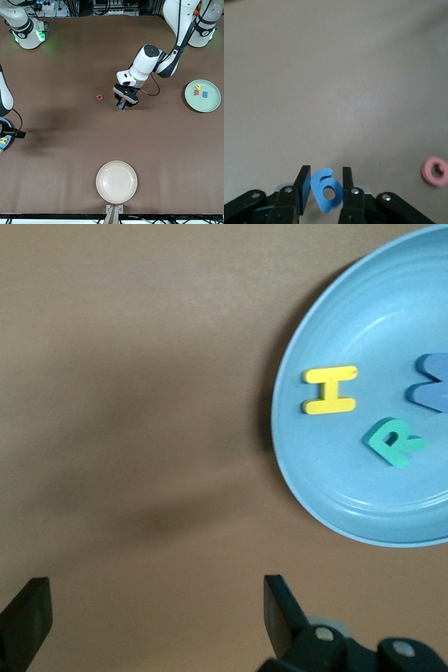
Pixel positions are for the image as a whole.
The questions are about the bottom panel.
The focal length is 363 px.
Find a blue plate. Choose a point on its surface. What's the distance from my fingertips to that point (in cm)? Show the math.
Where the fingertips would meet: at (158, 581), depth ~ 16.4 cm
Blue plate: at (329, 505), depth ~ 24.9 cm
Forward = object depth - fingertip depth = 24.9 - 16.4 = 8.5 cm
Right of the fingertips ~ 11.3 cm
Down from the fingertips ~ -2.1 cm
Distance = sqrt(forward**2 + right**2 + down**2) = sqrt(8.5**2 + 11.3**2 + (-2.1)**2) = 14.3 cm
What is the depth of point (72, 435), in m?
0.248
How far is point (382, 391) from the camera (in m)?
0.234
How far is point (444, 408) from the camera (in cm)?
23.1
